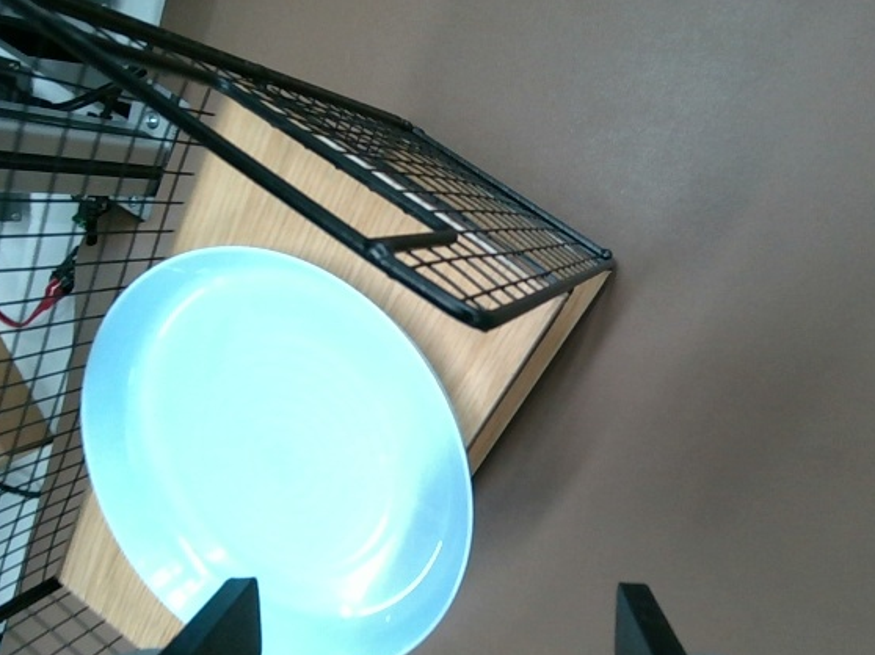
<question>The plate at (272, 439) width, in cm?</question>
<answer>18.4 centimetres.</answer>
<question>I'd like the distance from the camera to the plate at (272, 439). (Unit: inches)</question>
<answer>10.2 inches.</answer>
